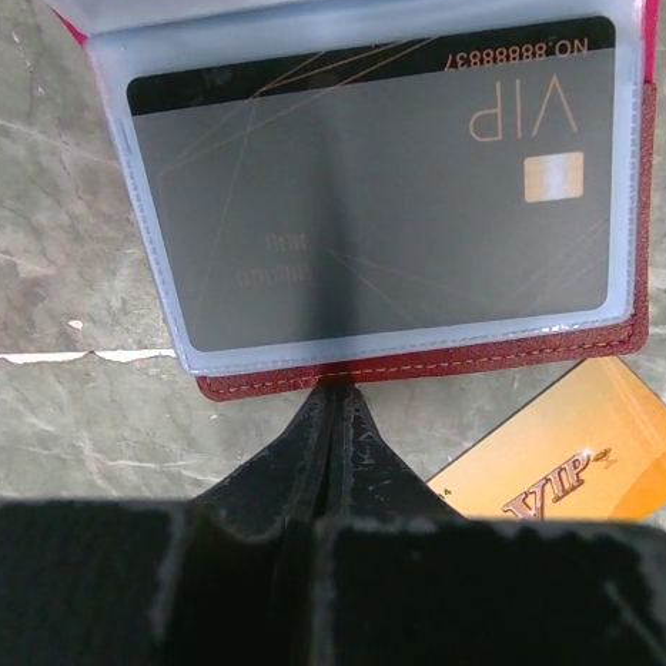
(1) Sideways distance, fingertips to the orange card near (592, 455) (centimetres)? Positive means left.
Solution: -6.5
